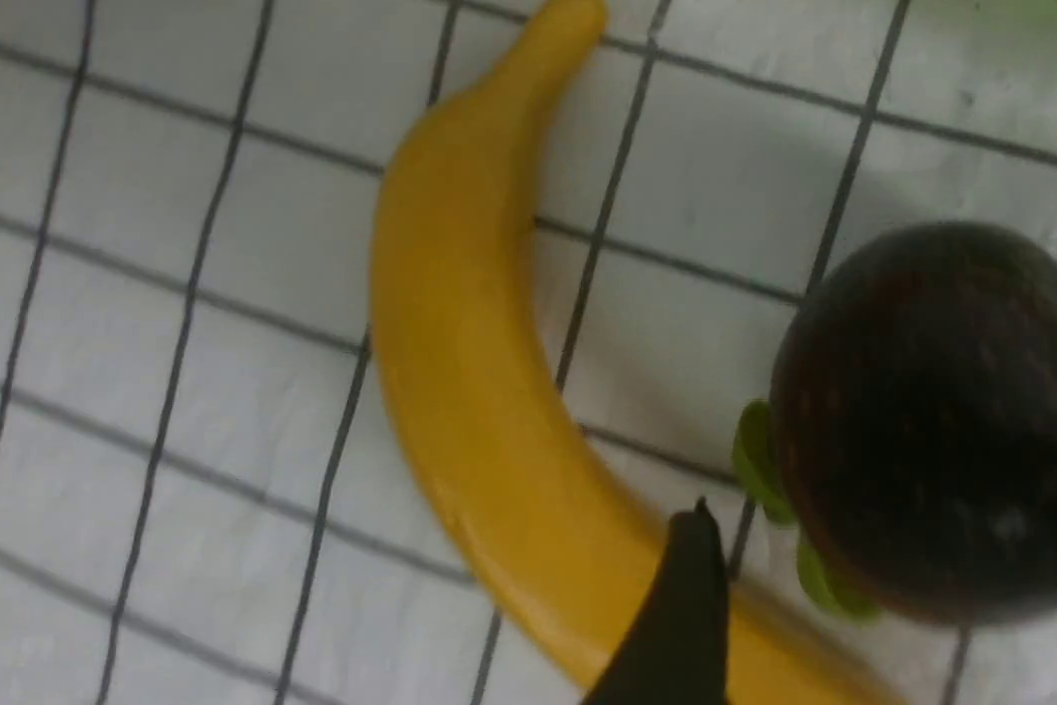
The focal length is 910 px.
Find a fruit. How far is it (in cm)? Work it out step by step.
Pixel: (968, 440)
Opposite edges: (906, 230), (1017, 618)
Span in pixels = √((1017 - 906)² + (618 - 230)²) = 404 px
True span ≈ 6.5 cm
Depth = focal length · true span / span in pixels = 910 · 6.5 / 404 = 14.6 cm
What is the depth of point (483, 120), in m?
0.193
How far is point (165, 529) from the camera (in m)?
0.231
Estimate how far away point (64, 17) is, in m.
0.240
